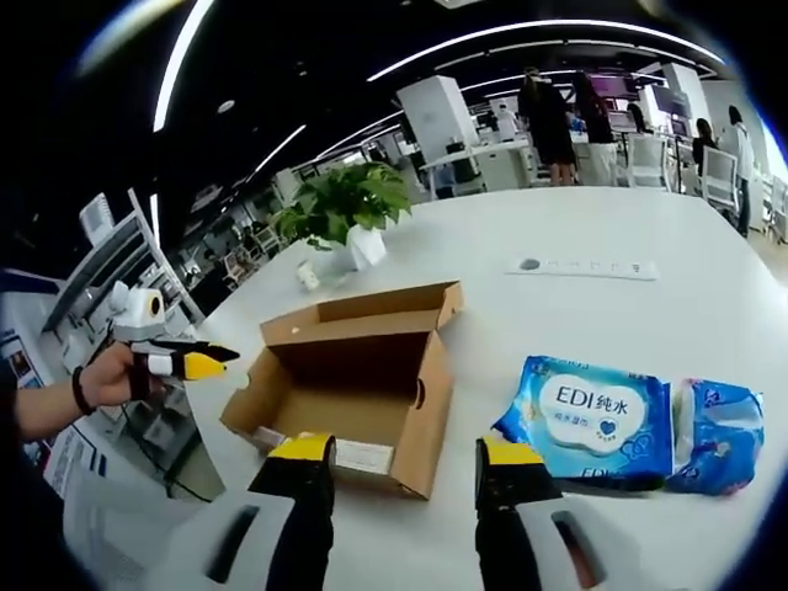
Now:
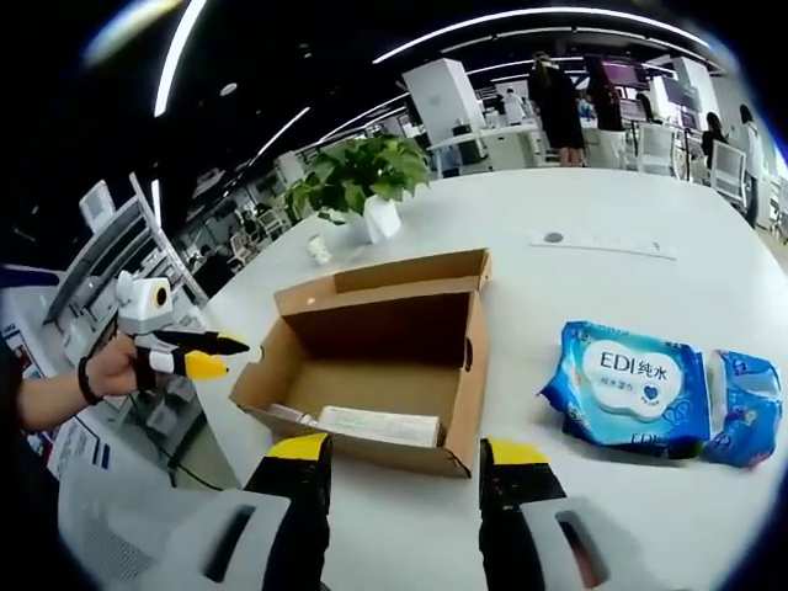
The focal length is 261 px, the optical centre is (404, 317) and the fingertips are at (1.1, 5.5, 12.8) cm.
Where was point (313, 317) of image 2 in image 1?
[295, 348]
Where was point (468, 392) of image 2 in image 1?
[418, 427]
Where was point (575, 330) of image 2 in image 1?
[535, 365]
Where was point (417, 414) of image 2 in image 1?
[377, 443]
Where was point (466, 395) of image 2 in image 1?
[414, 431]
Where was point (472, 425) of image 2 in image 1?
[423, 455]
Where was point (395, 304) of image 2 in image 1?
[366, 340]
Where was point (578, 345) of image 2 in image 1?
[537, 379]
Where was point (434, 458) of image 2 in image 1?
[388, 482]
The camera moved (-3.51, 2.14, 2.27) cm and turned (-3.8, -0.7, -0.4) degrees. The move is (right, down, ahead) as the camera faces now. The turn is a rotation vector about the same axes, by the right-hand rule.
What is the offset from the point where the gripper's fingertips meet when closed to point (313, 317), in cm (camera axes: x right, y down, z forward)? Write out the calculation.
Match in image 1: (295, 348)
Lens distortion: too large to triangulate
Depth ≈ 34.8 cm
Right of the camera ≈ -12.7 cm
Down from the camera ≈ 0.0 cm
Offset = (right, down, depth) - fingertips = (-12.7, 0.0, 34.8) - (1.1, 5.5, 12.8) = (-13.8, -5.5, 22.0) cm
If I closed now, would that point be between the fingertips? no
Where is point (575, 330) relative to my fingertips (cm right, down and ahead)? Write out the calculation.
Match in image 1: (535, 365)
Lens distortion: too large to triangulate
Depth ≈ 22.5 cm
Right of the camera ≈ 17.5 cm
Down from the camera ≈ 1.4 cm
Offset = (right, down, depth) - fingertips = (17.5, 1.4, 22.5) - (1.1, 5.5, 12.8) = (16.4, -4.1, 9.7) cm
If I closed now, would that point be between the fingertips? no
